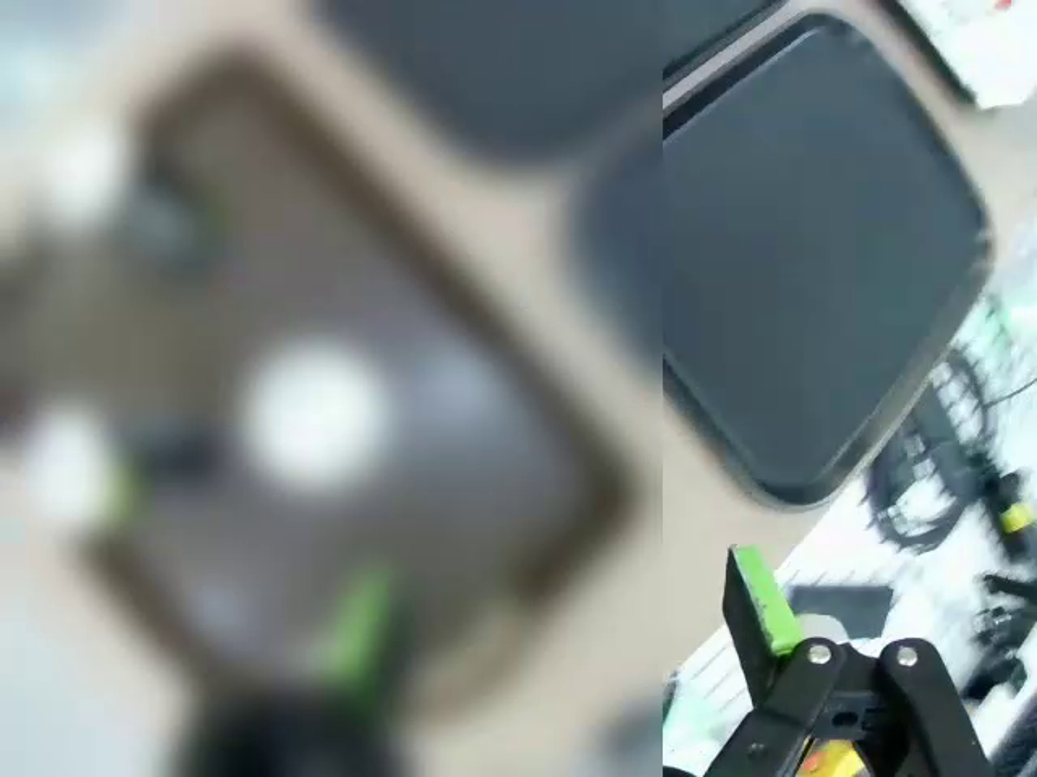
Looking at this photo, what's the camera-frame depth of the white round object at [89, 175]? about 294 millimetres
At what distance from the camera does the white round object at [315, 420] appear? about 318 millimetres
